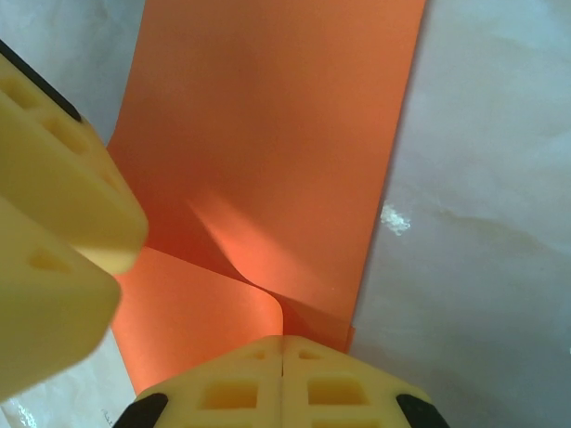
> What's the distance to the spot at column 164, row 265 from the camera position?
Approximately 11.3 cm.
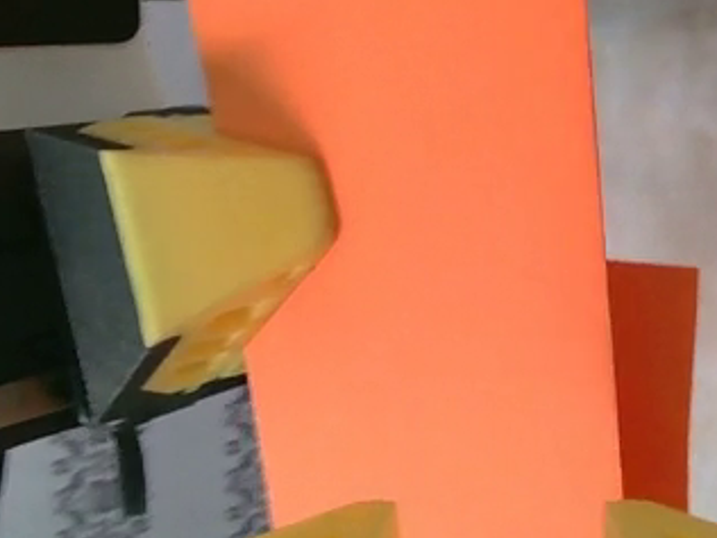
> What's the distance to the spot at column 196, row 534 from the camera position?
Approximately 78.7 cm.
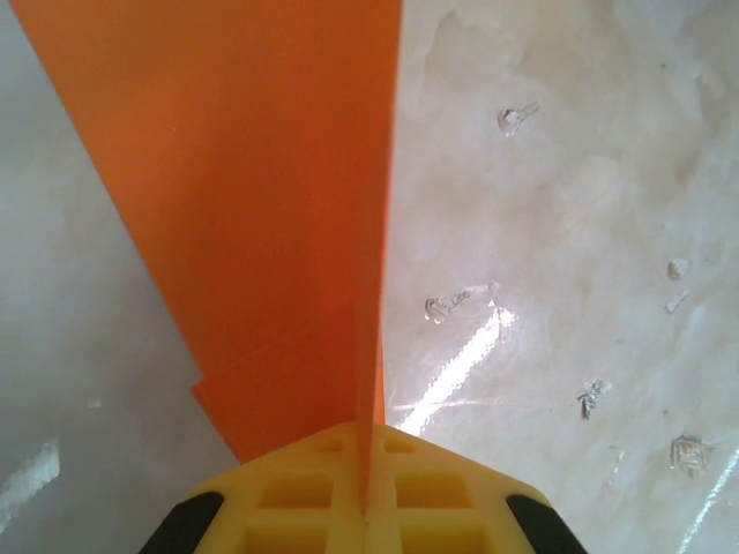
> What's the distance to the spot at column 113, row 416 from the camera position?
Approximately 8.8 cm.
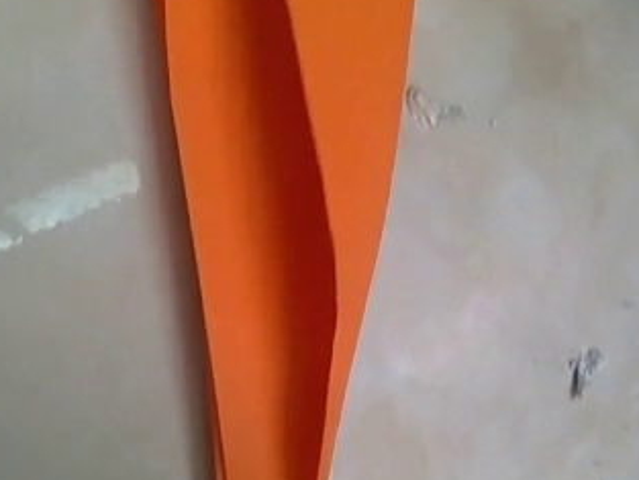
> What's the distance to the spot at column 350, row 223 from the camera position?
Approximately 10.0 cm.
